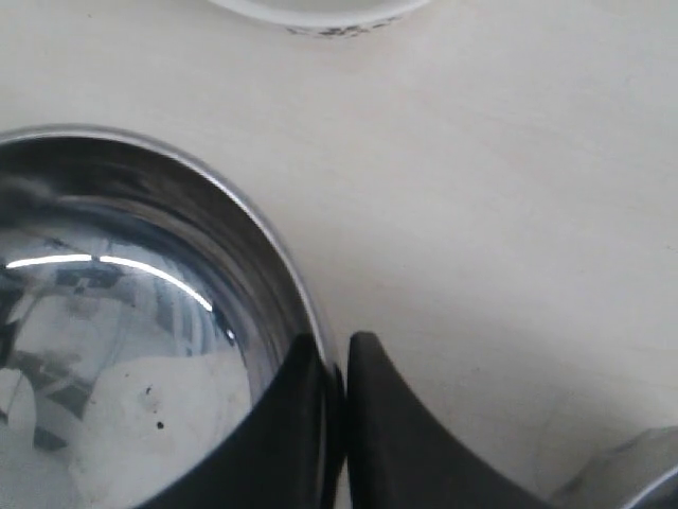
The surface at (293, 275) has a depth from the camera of 18.3 centimetres.
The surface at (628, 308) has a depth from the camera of 18.3 centimetres.
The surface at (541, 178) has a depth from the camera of 19.0 centimetres.
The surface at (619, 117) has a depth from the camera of 19.3 centimetres.
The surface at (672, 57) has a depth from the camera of 19.6 centimetres.
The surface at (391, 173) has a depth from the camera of 19.2 centimetres.
